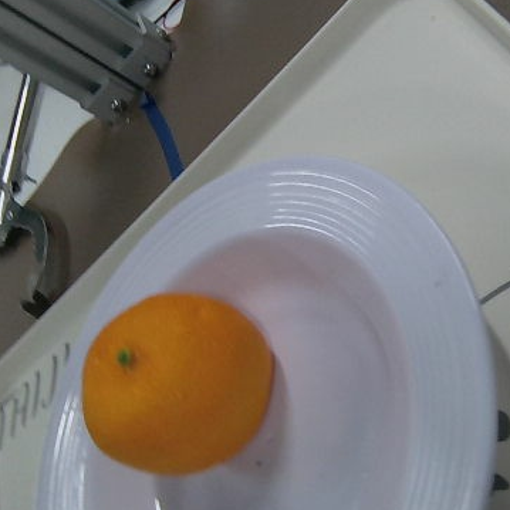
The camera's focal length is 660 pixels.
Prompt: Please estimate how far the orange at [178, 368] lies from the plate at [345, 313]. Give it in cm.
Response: roughly 6 cm

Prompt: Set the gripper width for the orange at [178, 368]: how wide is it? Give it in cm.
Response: Close to 6 cm.

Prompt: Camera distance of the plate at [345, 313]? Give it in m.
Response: Maybe 0.23 m.

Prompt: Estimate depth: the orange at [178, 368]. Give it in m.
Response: 0.21 m from the camera.

